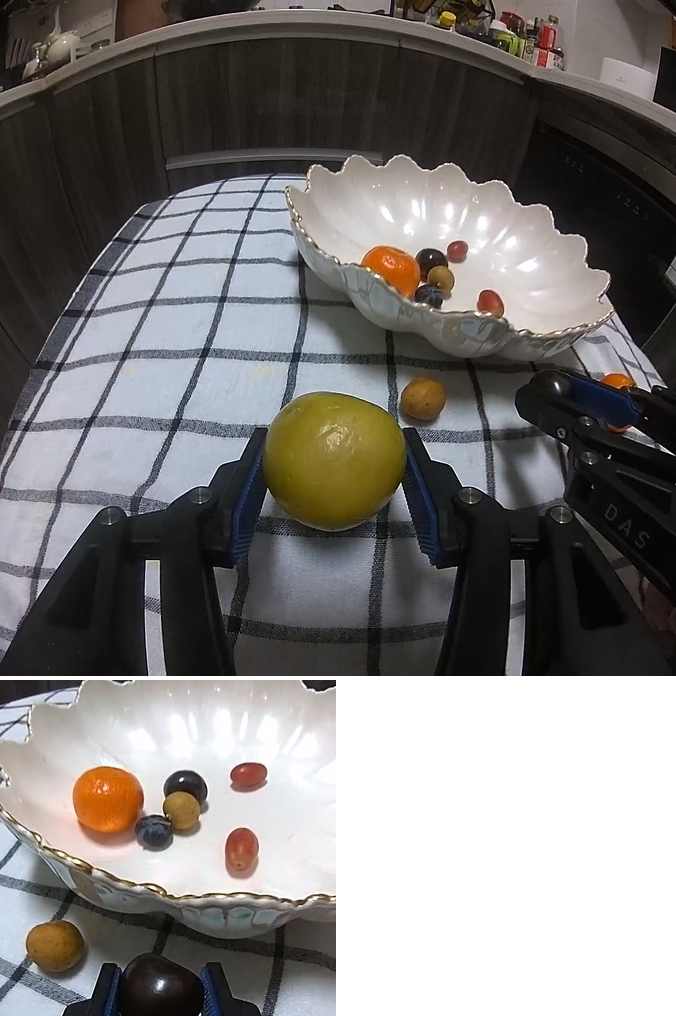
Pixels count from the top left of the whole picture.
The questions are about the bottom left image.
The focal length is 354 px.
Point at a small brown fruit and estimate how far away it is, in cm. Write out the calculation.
Location: (55, 945)
Endpoints: (40, 923), (70, 971)
Apparent span = √((70 - 40)² + (971 - 923)²) = 57 px
Real span ≈ 2.6 cm
Distance from the camera = focal length × real span / apparent span = 354 × 2.6 / 57 = 16.1 cm
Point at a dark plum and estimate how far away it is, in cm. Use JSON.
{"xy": [160, 994], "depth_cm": 10.6}
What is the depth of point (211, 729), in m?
0.294
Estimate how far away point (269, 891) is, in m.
0.183
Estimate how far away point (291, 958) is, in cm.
16.5
